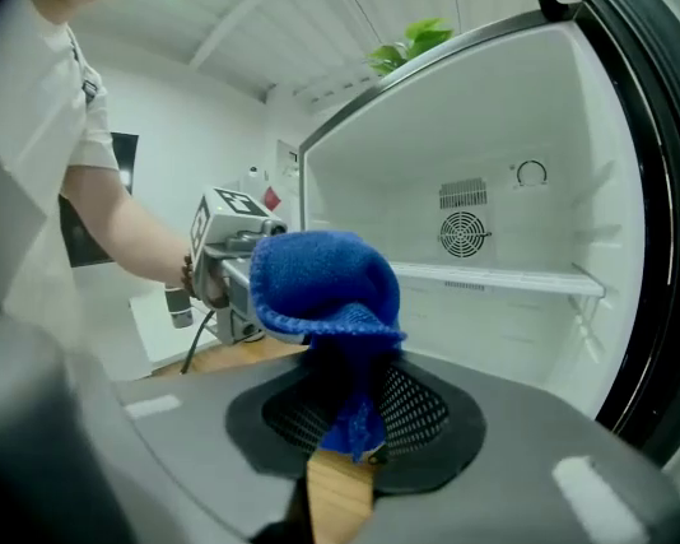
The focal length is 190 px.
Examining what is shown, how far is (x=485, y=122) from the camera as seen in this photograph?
155 millimetres

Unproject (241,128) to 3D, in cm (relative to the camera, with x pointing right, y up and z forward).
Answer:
(-105.9, 144.2, 157.8)

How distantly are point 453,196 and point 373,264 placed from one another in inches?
12.08

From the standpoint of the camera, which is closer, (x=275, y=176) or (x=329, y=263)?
(x=329, y=263)

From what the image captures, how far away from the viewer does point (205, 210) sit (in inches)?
6.25

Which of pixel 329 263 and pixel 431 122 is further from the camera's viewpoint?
pixel 431 122

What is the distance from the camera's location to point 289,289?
8.4 cm

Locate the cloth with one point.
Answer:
(326,288)

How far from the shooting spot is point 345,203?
1.169 ft

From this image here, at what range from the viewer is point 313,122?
2200mm

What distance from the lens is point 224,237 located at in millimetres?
167

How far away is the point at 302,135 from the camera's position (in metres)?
2.095

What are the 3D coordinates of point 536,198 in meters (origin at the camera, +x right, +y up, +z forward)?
(0.289, 0.104, 0.186)

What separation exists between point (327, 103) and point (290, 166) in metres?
1.019

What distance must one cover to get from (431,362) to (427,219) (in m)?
0.333

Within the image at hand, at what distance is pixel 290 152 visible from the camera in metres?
2.005

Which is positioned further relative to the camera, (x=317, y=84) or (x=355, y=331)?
(x=317, y=84)

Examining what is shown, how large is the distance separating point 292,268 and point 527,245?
1.073 feet
